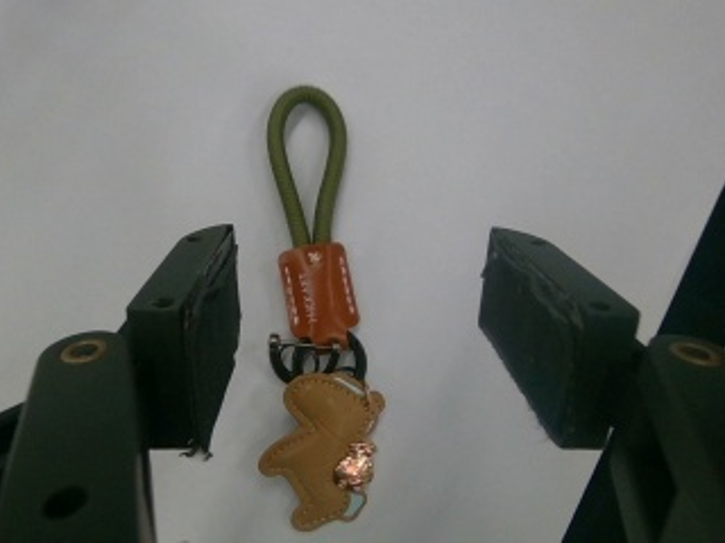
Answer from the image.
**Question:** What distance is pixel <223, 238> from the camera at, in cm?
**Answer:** roughly 10.1 cm

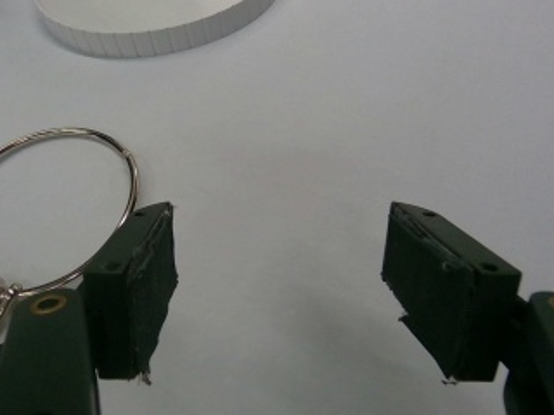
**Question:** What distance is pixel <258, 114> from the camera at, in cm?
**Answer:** roughly 18.7 cm

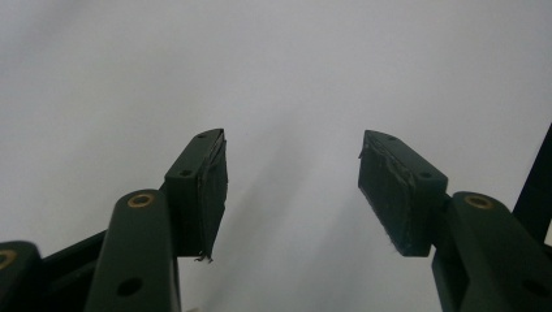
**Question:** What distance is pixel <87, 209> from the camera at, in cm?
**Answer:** roughly 14.4 cm

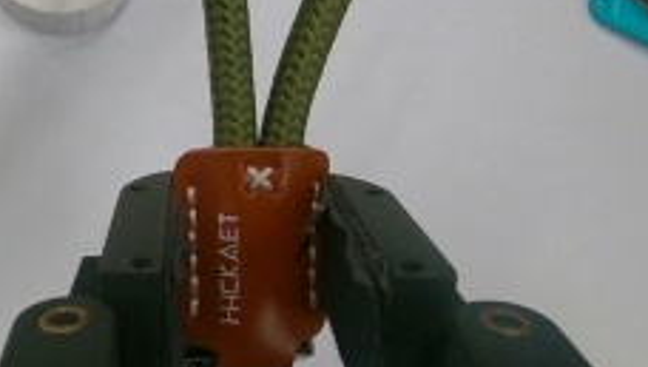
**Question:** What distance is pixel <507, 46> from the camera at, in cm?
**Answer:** roughly 31.7 cm

